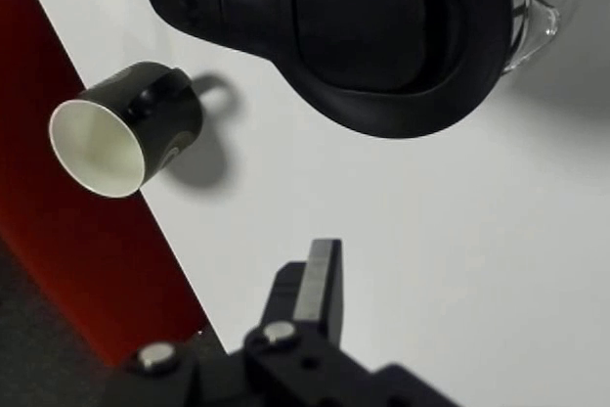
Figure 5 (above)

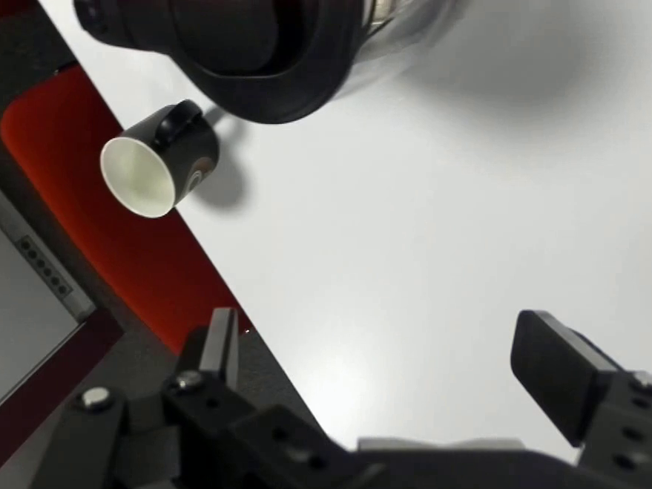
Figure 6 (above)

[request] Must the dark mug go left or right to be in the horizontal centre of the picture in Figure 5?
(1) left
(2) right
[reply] 2
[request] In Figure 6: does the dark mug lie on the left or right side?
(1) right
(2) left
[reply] 2
